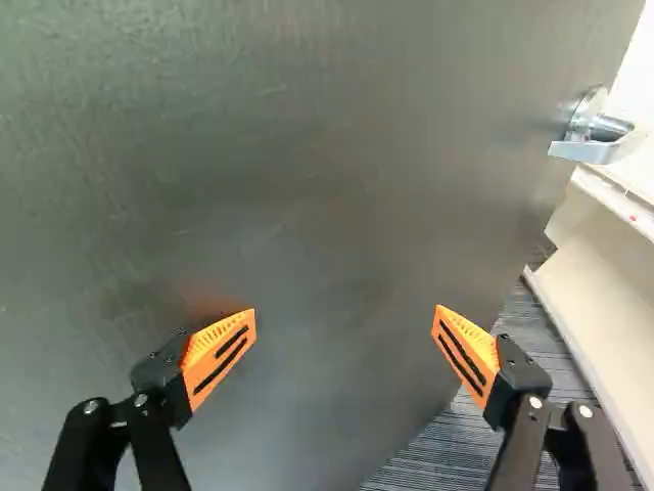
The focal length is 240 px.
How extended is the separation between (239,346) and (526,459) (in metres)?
0.160

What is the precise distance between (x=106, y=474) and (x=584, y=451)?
0.177 meters

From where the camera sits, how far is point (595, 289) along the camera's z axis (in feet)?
3.285

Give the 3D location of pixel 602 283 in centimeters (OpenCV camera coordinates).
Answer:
(109.5, 11.5, 97.3)

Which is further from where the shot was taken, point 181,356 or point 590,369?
point 590,369

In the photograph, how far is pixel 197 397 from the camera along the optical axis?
12.3cm

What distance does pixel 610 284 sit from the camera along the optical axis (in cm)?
93.7

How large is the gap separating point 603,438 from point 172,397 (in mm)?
173

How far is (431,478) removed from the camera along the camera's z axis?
0.785m

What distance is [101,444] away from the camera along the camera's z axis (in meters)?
0.089

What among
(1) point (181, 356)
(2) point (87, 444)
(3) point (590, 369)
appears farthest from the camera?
(3) point (590, 369)

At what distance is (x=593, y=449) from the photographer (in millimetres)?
82

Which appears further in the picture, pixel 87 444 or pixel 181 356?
pixel 181 356

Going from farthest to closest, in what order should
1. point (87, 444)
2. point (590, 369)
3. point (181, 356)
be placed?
point (590, 369), point (181, 356), point (87, 444)

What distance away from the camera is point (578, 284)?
3.554ft

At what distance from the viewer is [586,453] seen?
0.269 ft

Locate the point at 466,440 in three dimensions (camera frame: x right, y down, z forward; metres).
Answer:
(0.467, 0.658, 0.856)

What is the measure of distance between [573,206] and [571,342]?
2.554 feet

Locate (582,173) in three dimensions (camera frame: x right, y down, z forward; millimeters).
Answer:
(961, -320, 924)

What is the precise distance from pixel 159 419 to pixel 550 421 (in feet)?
0.514

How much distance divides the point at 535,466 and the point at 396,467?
986 millimetres

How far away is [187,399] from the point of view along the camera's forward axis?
0.115m
